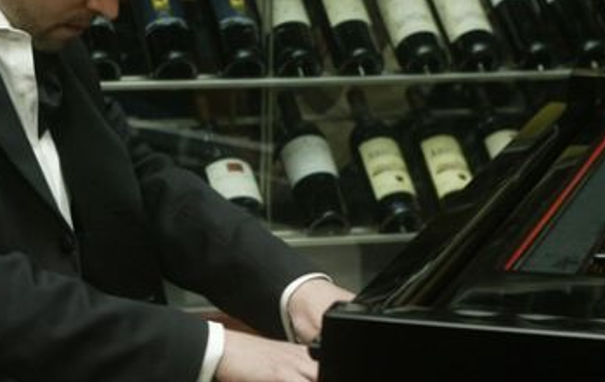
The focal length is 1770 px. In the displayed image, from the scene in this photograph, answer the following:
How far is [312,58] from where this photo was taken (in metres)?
3.79

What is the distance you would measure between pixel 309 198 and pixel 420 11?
0.47m

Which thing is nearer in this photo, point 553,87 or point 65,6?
point 65,6

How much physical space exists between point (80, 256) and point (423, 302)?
2.60ft

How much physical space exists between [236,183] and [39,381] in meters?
1.97

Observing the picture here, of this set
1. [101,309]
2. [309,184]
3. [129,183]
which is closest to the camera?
[101,309]

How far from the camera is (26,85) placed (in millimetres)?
2106

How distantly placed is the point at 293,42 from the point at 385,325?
243 cm

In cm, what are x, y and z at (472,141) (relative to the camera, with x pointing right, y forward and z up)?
(39, 409, 11)

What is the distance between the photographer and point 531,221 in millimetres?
1854

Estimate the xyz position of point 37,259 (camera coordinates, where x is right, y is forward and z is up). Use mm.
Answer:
(-306, 2048, -79)

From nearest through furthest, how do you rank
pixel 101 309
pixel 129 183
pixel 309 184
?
pixel 101 309
pixel 129 183
pixel 309 184

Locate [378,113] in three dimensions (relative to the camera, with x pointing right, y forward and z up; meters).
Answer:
(0.17, 4.05, 0.18)

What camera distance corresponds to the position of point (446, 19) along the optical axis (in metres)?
3.87

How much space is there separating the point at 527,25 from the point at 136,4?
0.88 meters

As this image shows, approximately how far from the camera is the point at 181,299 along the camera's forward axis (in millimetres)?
3846

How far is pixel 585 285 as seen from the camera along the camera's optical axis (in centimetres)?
161

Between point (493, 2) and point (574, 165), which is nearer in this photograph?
point (574, 165)

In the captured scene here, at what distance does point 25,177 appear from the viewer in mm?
2023

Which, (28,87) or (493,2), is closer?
(28,87)

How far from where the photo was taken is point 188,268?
90.7 inches

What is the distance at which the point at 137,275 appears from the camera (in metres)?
2.28

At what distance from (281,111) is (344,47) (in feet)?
0.77
